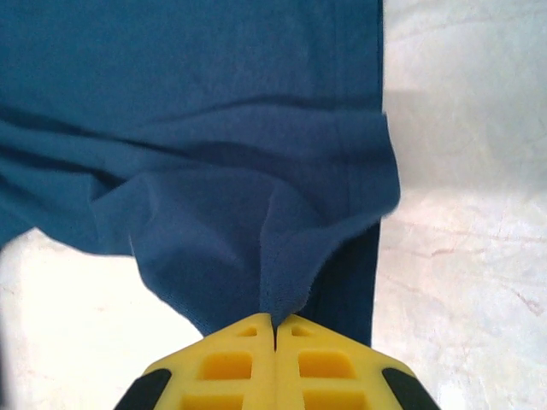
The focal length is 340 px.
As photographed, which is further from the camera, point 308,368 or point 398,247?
point 398,247

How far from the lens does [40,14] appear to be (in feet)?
0.889

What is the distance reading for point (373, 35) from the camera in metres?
0.196

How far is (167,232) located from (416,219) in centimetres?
14.8

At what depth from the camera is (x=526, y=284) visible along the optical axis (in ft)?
0.572

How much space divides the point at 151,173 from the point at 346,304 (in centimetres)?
14.8

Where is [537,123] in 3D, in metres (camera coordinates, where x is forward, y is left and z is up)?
(0.173, -0.139, 0.043)

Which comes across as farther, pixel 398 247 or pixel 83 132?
pixel 83 132

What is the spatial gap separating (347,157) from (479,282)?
10.0cm

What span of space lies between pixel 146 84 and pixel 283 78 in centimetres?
10.2

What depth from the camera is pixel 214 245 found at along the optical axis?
0.200 meters

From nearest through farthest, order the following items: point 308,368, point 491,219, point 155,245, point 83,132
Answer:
1. point 308,368
2. point 491,219
3. point 155,245
4. point 83,132

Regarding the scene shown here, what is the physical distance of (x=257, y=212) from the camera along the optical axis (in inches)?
8.10

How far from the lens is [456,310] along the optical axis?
18.4 cm

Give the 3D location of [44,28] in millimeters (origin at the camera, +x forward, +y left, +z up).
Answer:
(269, 182, 144)

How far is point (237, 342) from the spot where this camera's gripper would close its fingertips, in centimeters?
2.2

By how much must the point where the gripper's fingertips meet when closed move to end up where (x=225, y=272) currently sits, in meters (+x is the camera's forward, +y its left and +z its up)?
(0.102, 0.027, -0.003)

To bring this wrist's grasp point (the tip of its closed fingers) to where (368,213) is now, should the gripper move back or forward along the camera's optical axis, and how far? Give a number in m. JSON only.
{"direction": "forward", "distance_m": 0.102}

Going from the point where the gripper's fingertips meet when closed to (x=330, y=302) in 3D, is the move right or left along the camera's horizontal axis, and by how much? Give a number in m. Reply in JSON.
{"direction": "right", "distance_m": 0.032}

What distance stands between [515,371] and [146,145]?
26.1cm

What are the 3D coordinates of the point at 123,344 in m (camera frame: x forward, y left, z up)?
(0.248, 0.109, -0.103)

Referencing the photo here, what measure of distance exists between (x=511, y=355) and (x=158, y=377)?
19.4cm

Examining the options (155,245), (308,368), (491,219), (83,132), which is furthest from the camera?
(83,132)

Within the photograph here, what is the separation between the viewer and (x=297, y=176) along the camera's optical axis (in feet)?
0.685

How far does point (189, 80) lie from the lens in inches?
9.10

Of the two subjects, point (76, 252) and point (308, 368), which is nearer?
point (308, 368)

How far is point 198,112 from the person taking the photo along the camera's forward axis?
0.748 ft
